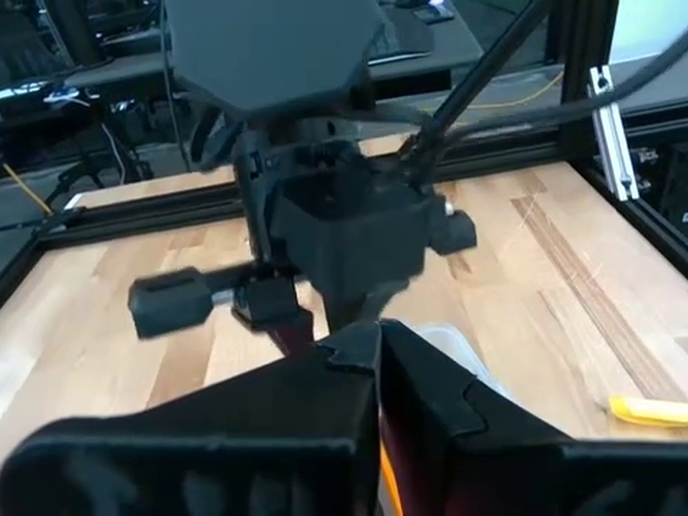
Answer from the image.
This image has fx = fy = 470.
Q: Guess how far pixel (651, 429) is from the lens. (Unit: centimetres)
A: 30.5 cm.
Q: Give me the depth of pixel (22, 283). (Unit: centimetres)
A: Close to 57.0 cm.
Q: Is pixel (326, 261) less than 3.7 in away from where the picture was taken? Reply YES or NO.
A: NO
